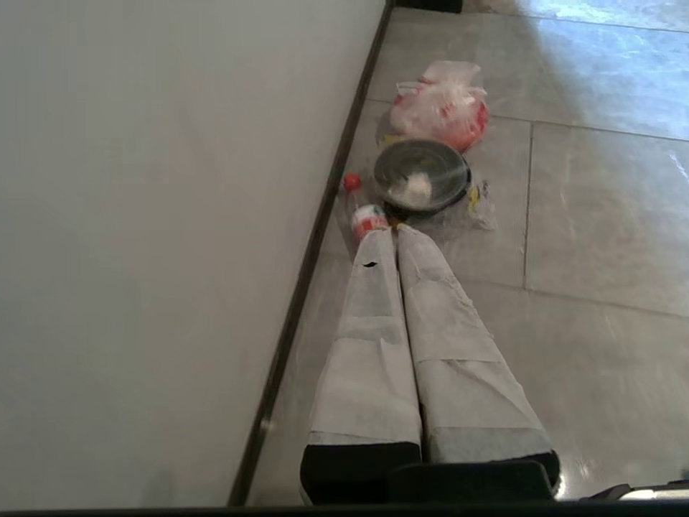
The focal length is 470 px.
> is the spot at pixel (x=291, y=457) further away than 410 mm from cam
yes
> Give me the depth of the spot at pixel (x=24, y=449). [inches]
approximately 10.4 in
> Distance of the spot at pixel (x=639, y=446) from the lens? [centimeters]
approximately 65.8 cm
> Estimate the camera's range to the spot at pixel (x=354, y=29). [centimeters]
approximately 88.5 cm
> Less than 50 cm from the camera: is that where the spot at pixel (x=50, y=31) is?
yes
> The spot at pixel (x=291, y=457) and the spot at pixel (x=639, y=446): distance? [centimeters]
approximately 50.6 cm
